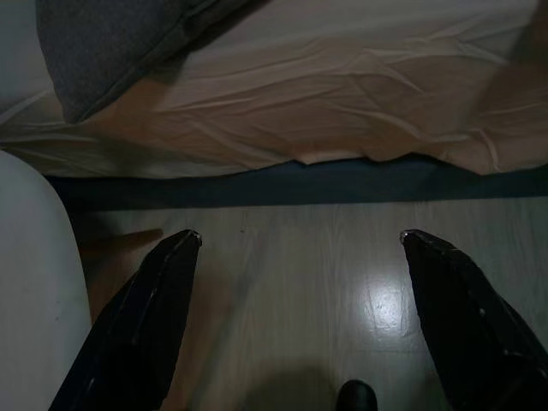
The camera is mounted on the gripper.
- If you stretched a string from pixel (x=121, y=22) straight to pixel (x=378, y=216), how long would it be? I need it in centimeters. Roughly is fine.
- About 59 cm.
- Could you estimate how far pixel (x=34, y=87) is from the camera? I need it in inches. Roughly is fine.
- About 16 in.
